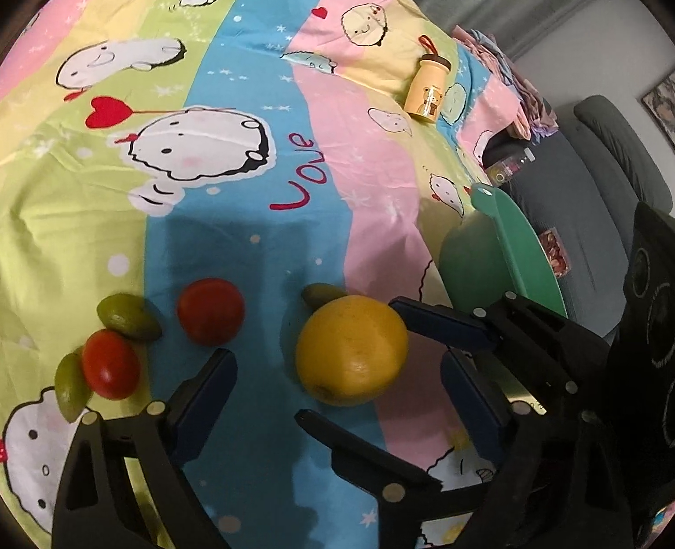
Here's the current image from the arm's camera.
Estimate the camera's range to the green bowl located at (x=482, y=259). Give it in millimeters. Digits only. 162
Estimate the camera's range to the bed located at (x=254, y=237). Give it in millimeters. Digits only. 136
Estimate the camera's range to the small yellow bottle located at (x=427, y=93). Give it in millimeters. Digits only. 388
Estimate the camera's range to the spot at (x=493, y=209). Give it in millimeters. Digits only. 166
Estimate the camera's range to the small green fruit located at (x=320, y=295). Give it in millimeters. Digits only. 151
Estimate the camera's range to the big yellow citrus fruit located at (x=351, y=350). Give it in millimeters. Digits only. 107
